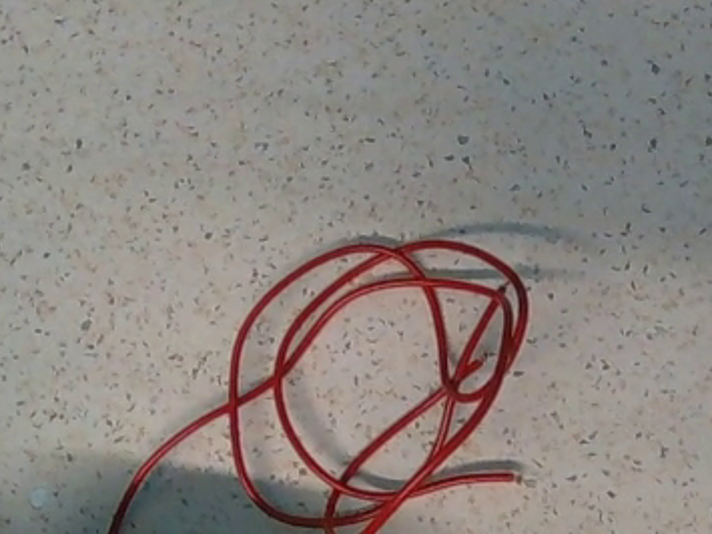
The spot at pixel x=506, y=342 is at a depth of 0.284 m.
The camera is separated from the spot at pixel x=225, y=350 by 0.310 m.
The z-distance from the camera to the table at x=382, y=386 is 0.290 m.
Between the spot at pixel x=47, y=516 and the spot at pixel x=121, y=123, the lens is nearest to the spot at pixel x=47, y=516.
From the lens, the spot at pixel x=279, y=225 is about 0.322 m away.
